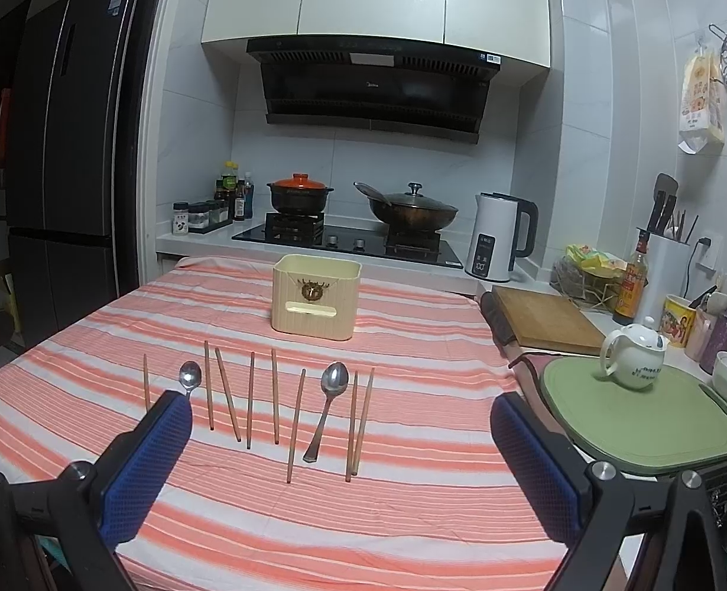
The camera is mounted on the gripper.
The chopsticks @ (275, 397) sits 49.3 cm from the camera.
The white teapot @ (634, 364) appears at a camera distance of 43.0 cm.
The segment joining the white teapot @ (634, 364) and the spot at pixel (284, 292) has a length of 61.7 cm.
The wooden cutting board @ (544, 323) has a depth from the camera of 67.3 cm.
Between the spot at pixel (284, 292) and the kettle @ (497, 243), the more distant from the lens is the kettle @ (497, 243).
Given the spoon @ (328, 409) and the holder @ (317, 296), the farther one from the lens is the holder.
In the comparison between the spot at pixel (425, 569) and the spot at pixel (331, 220), the closer to the camera is the spot at pixel (425, 569).
In this image, the depth of the spot at pixel (440, 434) is roughly 46.0 cm.
